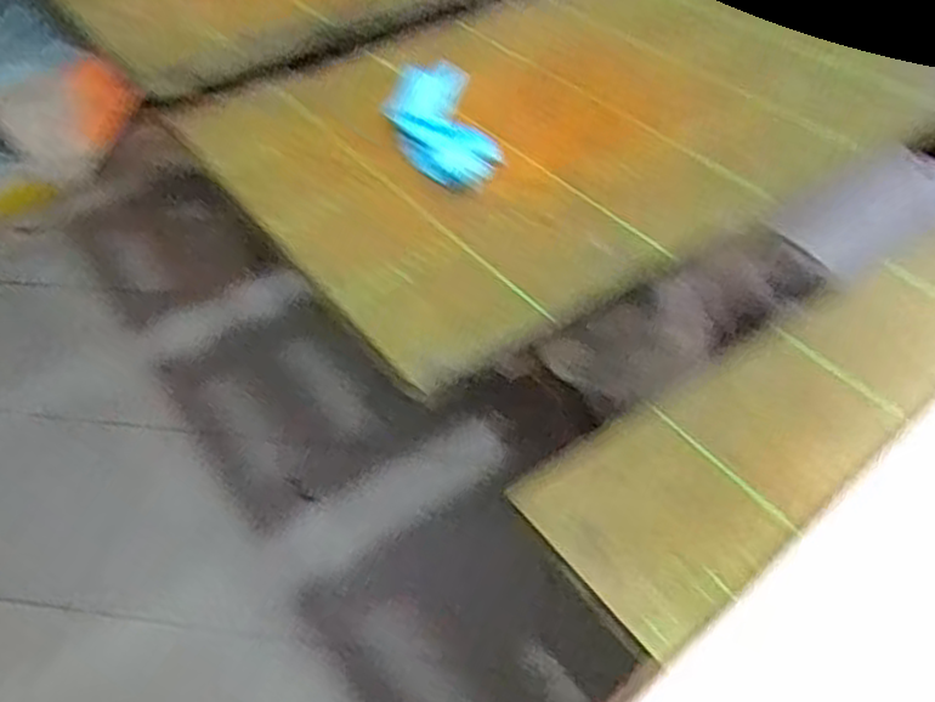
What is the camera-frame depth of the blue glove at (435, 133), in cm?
70.7
